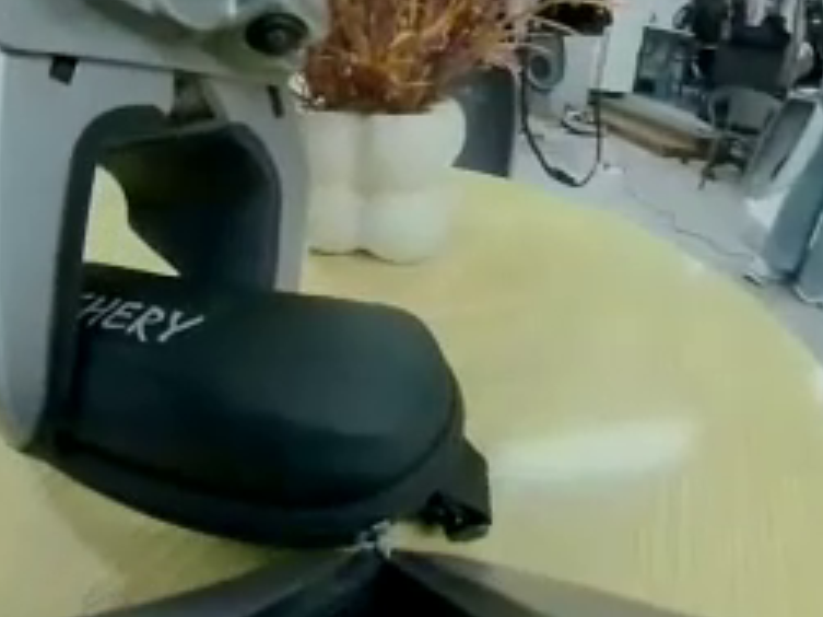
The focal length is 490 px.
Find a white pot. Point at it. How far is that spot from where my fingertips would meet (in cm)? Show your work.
Where the fingertips would meet: pixel (355, 538), depth ≈ 10.7 cm
White pot: pixel (381, 188), depth ≈ 24.0 cm
Forward = object depth - fingertip depth = 24.0 - 10.7 = 13.3 cm
Right of the fingertips ≈ 0.5 cm
Down from the fingertips ≈ -11.1 cm
Total distance = √(forward² + right² + down²) = √(13.3² + 0.5² + (-11.1)²) = 17.3 cm
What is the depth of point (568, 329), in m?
0.222
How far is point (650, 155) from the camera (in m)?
3.490
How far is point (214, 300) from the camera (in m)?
0.133
